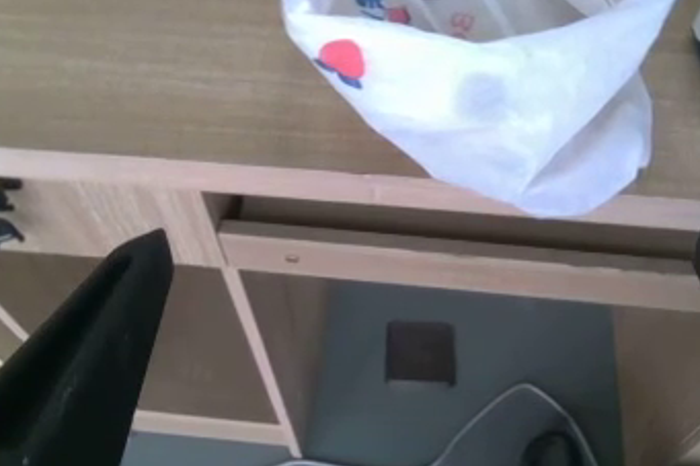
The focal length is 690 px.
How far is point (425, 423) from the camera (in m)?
1.089
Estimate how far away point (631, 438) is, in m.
1.029
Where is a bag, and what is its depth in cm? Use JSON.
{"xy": [481, 19], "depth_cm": 51.2}
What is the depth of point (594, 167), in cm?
39.6
